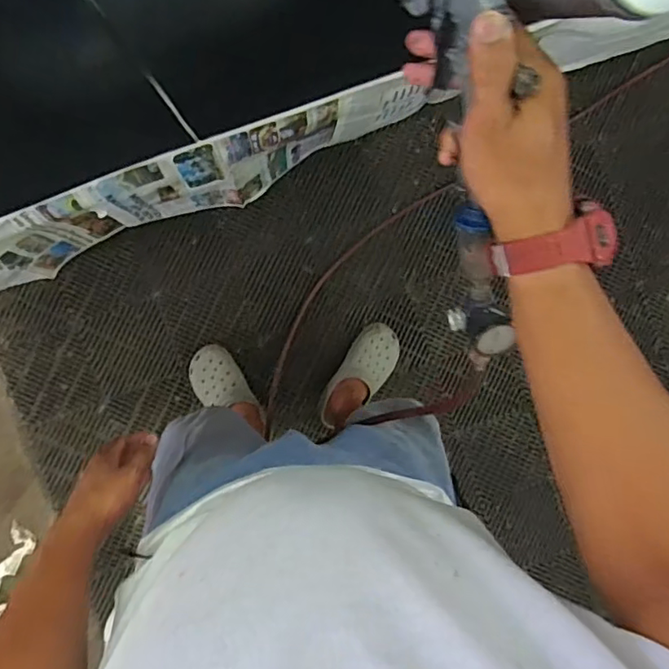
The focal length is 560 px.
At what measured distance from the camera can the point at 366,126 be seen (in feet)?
4.072

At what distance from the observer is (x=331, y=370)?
4.728ft

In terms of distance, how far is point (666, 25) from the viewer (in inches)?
49.19

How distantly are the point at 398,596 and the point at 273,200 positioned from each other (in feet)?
3.767

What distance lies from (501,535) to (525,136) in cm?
136.9

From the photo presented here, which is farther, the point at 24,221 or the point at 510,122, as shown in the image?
the point at 24,221

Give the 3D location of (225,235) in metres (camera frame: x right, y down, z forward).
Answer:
(-0.272, -0.250, 1.364)

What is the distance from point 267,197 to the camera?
1.345 meters

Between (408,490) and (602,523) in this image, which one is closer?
(602,523)

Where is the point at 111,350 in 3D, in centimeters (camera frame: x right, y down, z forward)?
(-56.3, 3.6, 141.1)

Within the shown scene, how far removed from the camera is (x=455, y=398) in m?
1.491

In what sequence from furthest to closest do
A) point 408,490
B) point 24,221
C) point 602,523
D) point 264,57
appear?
point 24,221, point 264,57, point 408,490, point 602,523

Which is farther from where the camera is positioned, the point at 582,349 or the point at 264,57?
the point at 264,57

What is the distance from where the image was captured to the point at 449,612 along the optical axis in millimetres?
314

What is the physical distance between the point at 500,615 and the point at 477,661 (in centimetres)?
3.7

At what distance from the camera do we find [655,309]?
5.132 feet

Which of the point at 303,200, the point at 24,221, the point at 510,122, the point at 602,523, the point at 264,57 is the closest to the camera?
the point at 510,122

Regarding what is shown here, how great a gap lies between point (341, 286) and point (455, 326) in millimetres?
945

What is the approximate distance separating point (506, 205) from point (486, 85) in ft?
0.239

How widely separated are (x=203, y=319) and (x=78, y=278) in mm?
317

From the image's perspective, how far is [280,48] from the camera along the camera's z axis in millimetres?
852

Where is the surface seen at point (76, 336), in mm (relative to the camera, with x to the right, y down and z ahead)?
(-641, 2, 1385)

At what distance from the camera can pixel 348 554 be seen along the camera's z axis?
361mm
